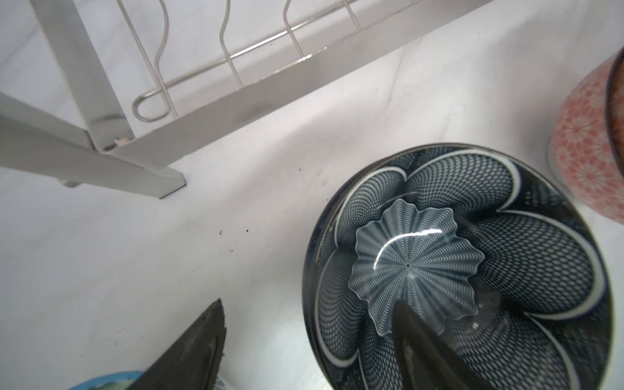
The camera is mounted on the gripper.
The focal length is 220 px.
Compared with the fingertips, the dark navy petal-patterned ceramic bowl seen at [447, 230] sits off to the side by 8.6 centimetres to the right.
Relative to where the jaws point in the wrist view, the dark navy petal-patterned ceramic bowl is 0.7 centimetres up.
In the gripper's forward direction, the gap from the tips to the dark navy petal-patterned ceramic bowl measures 4.6 centimetres.
